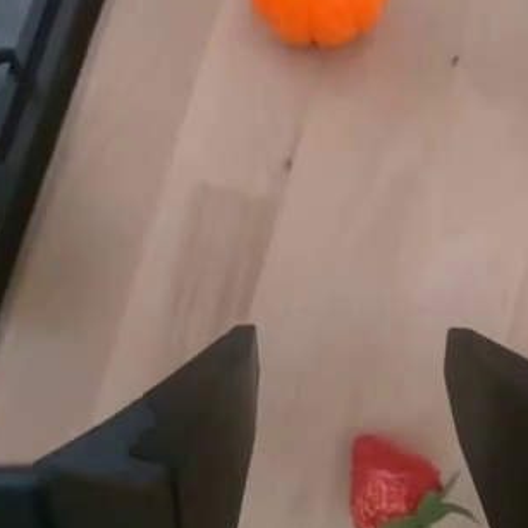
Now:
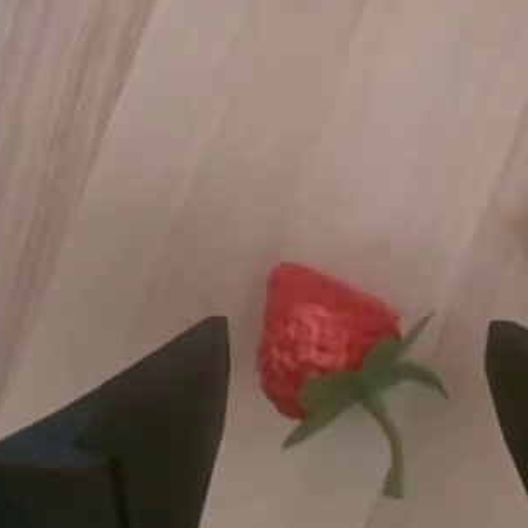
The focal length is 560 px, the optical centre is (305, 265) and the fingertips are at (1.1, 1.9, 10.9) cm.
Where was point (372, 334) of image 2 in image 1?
[421, 488]
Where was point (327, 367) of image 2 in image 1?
[393, 513]
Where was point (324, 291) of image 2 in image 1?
[388, 458]
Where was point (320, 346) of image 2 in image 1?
[388, 499]
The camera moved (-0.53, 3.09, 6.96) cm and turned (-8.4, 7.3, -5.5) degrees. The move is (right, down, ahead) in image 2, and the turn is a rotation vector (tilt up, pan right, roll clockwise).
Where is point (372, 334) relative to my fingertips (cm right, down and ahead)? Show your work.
Match in image 1: (421, 488)
Lens distortion: small
Corrected for the turn = (421, 488) rotated by (8.4, -7.3, 5.5) degrees = (328, 401)
Shift in y = 401 - 334 = 67 px
Pixels from centre = 401 - 265 = 136 px
Depth = (focal length * move down - pixels from centre * move ahead) / shift = (560 * 3.09 - 136 * 6.96) / 67 = (1730.4 - 946.56) / 67 = 783.84 / 67 = 11.7 cm
Right of the camera = (x - centre x) * depth / focal length = (372 - 305) * 11.7 / 560 = 1.4 cm
Down from the camera = (y - centre y) * depth / focal length = (334 - 265) * 11.7 / 560 = 1.4 cm
Offset = (right, down, depth) - fingertips = (1.4, 1.4, 11.7) - (1.1, 1.9, 10.9) = (0.3, -0.5, 0.8) cm
Between the fingers? maybe
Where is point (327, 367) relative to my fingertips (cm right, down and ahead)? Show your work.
Match in image 1: (393, 513)
Lens distortion: small
Corrected for the turn = (393, 513) rotated by (8.4, -7.3, 5.5) degrees = (299, 422)
Shift in y = 422 - 367 = 55 px
Pixels from centre = 422 - 265 = 157 px
Depth = (focal length * move down - pixels from centre * move ahead) / shift = (560 * 3.09 - 157 * 6.96) / 55 = (1730.4 - 1092.72) / 55 = 637.68 / 55 = 11.6 cm
Right of the camera = (x - centre x) * depth / focal length = (327 - 305) * 11.6 / 560 = 0.5 cm
Down from the camera = (y - centre y) * depth / focal length = (367 - 265) * 11.6 / 560 = 2.1 cm
Offset = (right, down, depth) - fingertips = (0.5, 2.1, 11.6) - (1.1, 1.9, 10.9) = (-0.6, 0.2, 0.7) cm
Between the fingers? maybe
